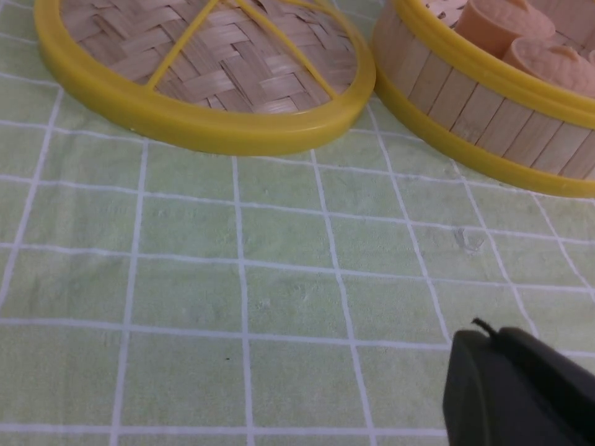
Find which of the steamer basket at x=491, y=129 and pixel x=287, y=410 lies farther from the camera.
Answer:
the steamer basket at x=491, y=129
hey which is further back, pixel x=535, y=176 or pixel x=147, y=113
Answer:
pixel x=535, y=176
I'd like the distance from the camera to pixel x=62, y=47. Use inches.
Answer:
11.8 inches
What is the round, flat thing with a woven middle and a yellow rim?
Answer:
A steamer basket lid
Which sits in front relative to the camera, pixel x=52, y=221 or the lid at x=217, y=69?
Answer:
pixel x=52, y=221
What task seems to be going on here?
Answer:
The gripper seems to be handling a toy-like steamer basket of buns and its lid, perhaps to cover or uncover it.
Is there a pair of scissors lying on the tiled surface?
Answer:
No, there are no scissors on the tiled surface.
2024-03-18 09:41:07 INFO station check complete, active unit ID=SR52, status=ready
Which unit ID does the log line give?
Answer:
The log line gives the unit ID as SR52.
